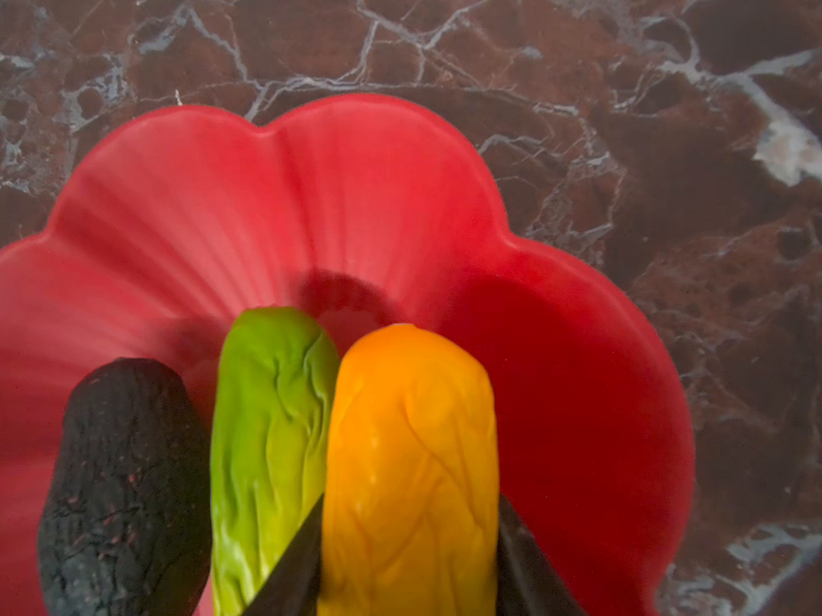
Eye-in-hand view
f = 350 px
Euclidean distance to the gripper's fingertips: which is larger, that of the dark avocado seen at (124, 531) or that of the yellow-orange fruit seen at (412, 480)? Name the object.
The dark avocado.

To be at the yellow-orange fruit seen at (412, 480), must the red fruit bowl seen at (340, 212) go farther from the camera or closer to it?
Closer.

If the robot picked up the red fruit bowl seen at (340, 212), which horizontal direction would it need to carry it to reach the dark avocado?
Left.

